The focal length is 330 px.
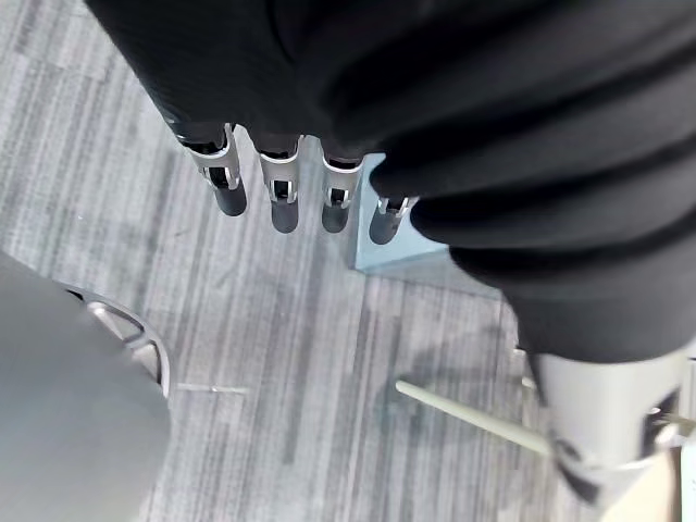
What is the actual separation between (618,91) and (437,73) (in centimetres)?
2.2

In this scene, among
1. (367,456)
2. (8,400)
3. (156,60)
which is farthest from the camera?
(367,456)

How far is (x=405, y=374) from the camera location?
709 mm

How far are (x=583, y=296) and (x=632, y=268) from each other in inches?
0.45

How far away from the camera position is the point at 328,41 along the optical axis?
4.8cm

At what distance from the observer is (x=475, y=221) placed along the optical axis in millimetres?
61

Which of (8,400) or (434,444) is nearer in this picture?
(8,400)

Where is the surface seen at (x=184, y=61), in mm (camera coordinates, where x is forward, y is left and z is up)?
(62, 33, 40)

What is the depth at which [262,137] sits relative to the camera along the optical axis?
4.08 inches

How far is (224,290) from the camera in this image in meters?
0.56

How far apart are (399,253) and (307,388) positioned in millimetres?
304

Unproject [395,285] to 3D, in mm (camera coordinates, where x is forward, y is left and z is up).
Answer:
(718, -88, -29)

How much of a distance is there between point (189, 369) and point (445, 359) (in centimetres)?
53.1

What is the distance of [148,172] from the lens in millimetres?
531

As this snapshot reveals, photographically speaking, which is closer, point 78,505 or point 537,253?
point 537,253

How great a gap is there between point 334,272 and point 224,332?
9.04 inches

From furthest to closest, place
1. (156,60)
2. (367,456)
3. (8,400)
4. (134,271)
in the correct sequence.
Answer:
(367,456), (134,271), (8,400), (156,60)

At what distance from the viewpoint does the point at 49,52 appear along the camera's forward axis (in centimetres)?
48.8

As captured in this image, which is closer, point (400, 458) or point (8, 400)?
point (8, 400)

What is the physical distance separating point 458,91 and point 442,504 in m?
0.88

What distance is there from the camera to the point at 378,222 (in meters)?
0.16

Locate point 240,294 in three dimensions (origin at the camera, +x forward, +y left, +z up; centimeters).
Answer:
(57.4, 20.0, -3.8)

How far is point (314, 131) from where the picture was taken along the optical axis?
75 mm
